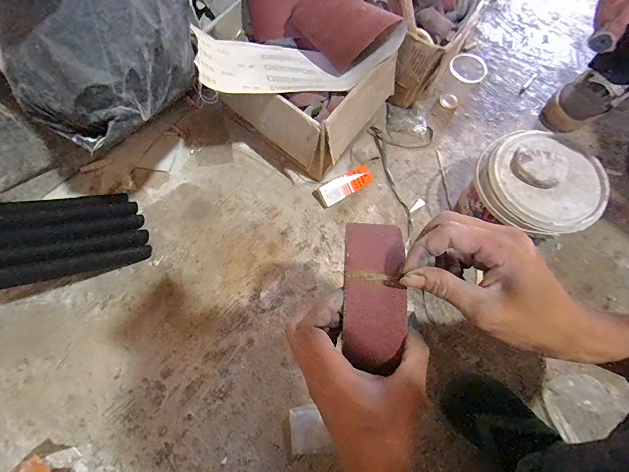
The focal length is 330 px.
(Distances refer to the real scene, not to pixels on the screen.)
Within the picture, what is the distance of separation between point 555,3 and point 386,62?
0.728 metres

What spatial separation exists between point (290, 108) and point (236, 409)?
47.7 cm

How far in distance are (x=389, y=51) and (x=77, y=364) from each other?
717 millimetres

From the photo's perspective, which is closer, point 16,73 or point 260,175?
point 16,73

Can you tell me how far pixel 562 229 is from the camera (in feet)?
1.622

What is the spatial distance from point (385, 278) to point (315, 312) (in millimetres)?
61

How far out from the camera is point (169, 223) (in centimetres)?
62.4

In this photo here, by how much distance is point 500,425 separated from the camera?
0.487 meters

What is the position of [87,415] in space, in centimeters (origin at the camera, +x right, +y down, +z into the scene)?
(-34.9, 27.6, 50.7)

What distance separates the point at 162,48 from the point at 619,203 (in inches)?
33.25

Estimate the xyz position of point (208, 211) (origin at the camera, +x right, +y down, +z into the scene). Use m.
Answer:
(-0.203, -0.047, 0.632)

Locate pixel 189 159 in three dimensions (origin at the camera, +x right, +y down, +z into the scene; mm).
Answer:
(-254, -156, 668)

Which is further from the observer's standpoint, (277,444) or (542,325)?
(277,444)

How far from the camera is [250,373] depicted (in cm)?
53.7

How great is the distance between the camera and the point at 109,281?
582mm

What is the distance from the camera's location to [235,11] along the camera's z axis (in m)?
0.589

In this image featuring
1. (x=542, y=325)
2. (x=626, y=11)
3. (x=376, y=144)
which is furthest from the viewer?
(x=376, y=144)

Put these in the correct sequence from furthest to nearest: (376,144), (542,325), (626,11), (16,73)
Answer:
1. (376,144)
2. (626,11)
3. (16,73)
4. (542,325)

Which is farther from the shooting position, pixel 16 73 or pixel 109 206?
pixel 109 206

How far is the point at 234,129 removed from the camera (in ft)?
2.312

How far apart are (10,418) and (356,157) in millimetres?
726

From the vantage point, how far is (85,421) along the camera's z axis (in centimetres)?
50.4

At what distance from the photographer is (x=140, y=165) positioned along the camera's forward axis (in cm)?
65.7
